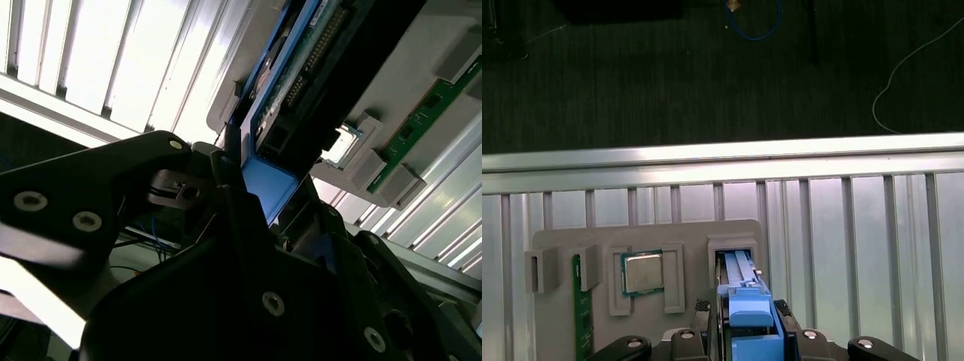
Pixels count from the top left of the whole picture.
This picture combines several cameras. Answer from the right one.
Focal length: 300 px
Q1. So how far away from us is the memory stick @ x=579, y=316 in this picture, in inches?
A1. 9.5 inches

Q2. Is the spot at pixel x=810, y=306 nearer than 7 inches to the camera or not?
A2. no

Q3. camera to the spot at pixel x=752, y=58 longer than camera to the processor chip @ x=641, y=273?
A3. yes

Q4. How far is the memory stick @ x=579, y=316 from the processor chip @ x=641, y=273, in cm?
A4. 6.0 centimetres

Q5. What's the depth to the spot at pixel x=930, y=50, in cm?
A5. 112.3 centimetres

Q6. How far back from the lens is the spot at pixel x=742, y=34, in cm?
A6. 110.8 centimetres

